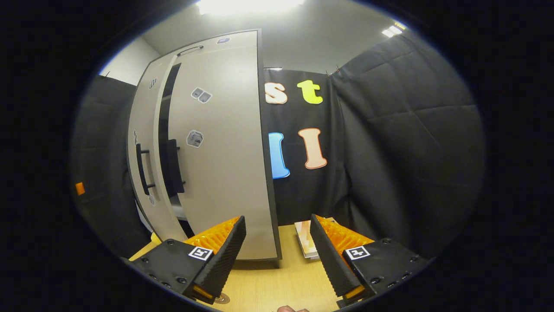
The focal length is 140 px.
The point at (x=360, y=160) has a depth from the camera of 79.5 cm.
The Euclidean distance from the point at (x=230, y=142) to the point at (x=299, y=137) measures 68.4 cm.
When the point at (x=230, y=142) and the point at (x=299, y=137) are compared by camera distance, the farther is the point at (x=299, y=137).
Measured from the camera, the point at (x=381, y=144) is 62.5 cm away.
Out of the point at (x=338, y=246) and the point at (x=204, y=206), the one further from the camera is the point at (x=204, y=206).
